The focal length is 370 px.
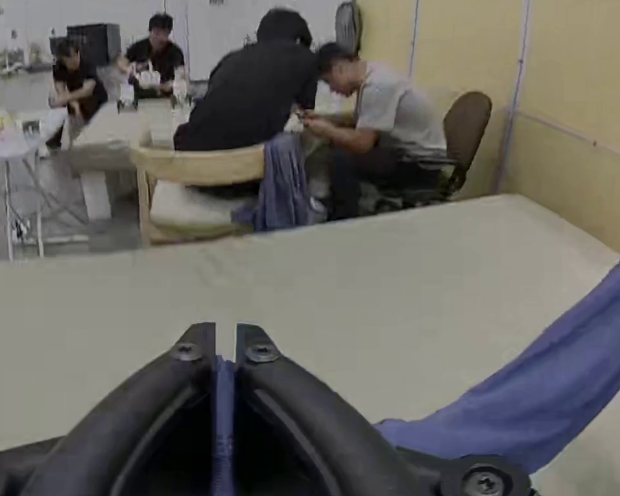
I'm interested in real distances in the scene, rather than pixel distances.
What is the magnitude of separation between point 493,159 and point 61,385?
2.11 meters

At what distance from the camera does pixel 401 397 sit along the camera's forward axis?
664 mm

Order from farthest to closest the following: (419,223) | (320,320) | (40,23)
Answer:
(40,23)
(419,223)
(320,320)

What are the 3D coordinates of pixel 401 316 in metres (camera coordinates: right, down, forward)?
(0.211, 0.160, 0.846)

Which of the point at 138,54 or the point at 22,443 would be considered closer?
the point at 22,443

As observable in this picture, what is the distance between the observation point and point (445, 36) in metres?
2.00

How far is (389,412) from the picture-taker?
63.6 cm

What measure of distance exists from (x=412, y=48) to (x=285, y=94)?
1654 mm

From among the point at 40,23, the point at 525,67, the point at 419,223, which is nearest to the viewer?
the point at 419,223

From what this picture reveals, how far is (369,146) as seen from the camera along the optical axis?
1.55m

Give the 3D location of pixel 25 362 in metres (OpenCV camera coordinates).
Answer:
(-0.544, 0.268, 0.578)

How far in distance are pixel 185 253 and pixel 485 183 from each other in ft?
5.63

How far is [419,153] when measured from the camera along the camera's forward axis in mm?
1565

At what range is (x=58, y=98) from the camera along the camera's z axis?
2451 millimetres

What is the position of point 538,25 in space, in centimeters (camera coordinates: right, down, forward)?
(119.2, -97.6, 138.9)

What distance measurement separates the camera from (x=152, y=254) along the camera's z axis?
0.94m

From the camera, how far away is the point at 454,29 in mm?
1913

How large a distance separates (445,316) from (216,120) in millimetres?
890

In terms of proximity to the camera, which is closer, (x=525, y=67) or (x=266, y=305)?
(x=266, y=305)

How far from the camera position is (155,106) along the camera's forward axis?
234.0 cm

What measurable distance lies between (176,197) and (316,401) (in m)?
1.33

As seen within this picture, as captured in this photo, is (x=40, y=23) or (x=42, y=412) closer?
(x=42, y=412)

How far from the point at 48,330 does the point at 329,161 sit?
1.33m
